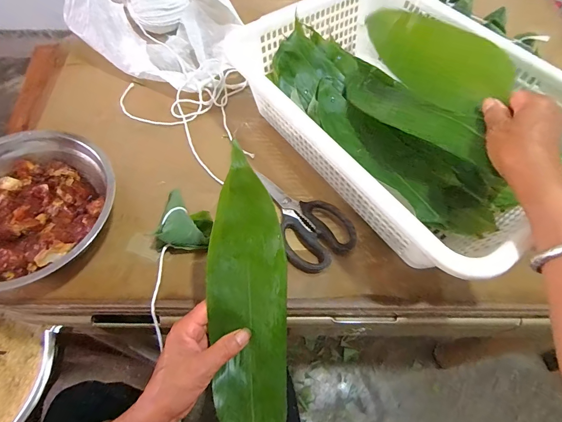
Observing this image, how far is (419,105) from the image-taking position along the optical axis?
443 mm

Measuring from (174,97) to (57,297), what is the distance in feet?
1.133

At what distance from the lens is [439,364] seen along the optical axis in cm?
106.6

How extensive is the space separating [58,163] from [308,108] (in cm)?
36.6

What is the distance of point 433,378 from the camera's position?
1062 mm

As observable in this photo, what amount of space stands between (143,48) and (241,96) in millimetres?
177

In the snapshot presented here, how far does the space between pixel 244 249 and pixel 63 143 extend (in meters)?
0.285

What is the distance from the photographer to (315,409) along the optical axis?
1021 millimetres

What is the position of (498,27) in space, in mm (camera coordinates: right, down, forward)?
(365, -310, 592)

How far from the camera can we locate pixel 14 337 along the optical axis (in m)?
0.616

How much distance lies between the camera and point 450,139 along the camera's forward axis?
1.312 ft

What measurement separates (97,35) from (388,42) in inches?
18.26

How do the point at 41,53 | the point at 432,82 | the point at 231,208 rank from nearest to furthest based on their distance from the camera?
1. the point at 231,208
2. the point at 432,82
3. the point at 41,53

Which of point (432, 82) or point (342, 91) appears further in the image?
point (342, 91)

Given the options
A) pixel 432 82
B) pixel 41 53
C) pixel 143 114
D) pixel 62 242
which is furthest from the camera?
pixel 41 53

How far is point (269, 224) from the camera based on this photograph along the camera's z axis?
1.110 ft

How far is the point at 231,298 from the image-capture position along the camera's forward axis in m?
0.343

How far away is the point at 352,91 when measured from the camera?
52.6cm

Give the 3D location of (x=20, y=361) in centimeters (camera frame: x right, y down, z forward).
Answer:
(-49.0, 28.2, 60.1)

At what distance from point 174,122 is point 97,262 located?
0.245 m

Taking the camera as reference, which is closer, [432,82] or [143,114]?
[432,82]

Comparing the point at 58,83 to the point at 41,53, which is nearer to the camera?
the point at 58,83

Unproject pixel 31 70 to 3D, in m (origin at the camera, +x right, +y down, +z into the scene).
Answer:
(-0.747, -0.421, 0.959)
